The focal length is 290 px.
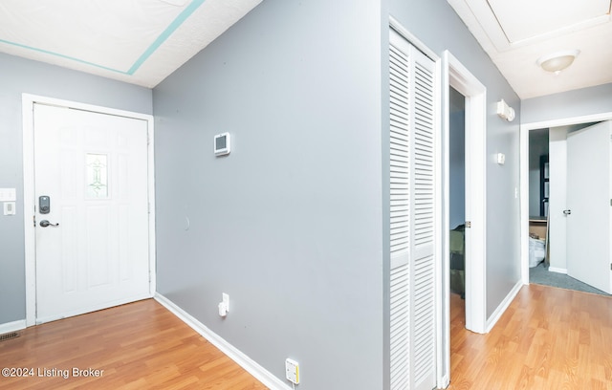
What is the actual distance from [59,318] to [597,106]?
235 inches

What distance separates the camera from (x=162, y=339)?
2.35 m

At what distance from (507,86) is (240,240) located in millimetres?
3139

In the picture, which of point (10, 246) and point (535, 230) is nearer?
point (10, 246)

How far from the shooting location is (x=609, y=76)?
2943 mm

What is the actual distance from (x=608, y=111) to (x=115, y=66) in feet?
16.7

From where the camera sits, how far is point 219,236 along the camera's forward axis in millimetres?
2229

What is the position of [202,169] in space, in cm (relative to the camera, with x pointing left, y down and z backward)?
(87, -21, -242)

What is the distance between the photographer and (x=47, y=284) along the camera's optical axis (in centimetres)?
269

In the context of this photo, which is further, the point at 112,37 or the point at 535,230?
the point at 535,230

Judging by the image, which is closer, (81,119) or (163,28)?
(163,28)

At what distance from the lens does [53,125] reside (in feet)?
8.93

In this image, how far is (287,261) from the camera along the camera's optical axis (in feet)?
5.53

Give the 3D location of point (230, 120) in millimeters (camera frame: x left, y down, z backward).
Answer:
(544, -537, -2096)

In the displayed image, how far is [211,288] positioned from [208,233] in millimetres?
440

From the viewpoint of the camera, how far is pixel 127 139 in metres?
3.14

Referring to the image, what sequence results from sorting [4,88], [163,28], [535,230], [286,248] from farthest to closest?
[535,230] > [4,88] > [163,28] > [286,248]

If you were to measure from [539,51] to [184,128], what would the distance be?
316cm

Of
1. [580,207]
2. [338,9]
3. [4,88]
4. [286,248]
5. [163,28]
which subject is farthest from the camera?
[580,207]

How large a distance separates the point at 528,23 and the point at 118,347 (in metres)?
3.85

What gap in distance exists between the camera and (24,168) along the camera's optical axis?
2566 millimetres

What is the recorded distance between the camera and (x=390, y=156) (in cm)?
136

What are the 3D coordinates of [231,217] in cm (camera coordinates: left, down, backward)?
(54, 16, -210)
